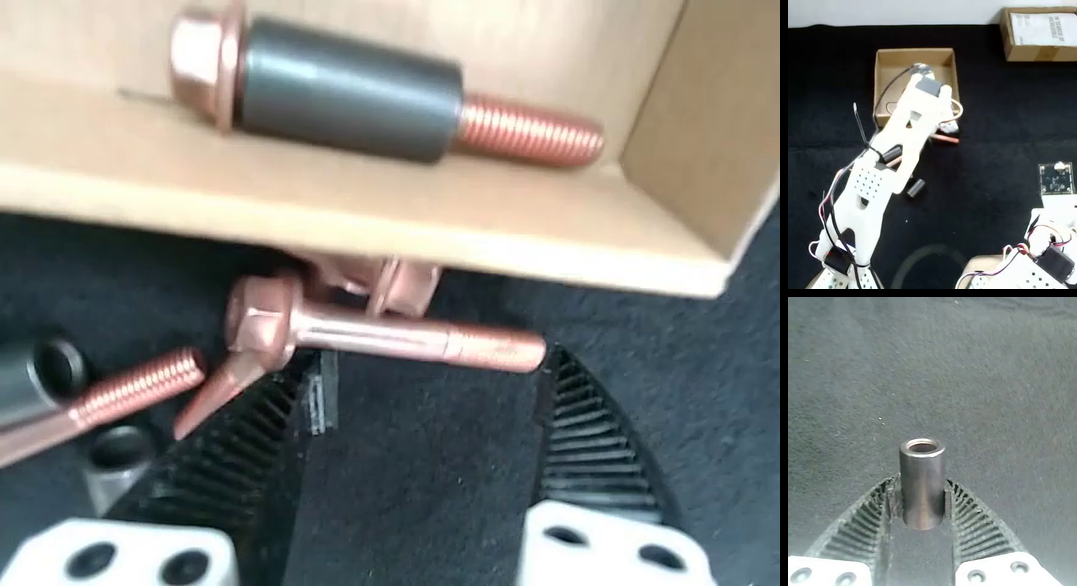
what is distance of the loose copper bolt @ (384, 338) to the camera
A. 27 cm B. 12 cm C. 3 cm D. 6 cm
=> B
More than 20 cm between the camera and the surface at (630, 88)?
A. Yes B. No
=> B
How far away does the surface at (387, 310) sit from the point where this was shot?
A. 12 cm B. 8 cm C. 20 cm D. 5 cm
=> A
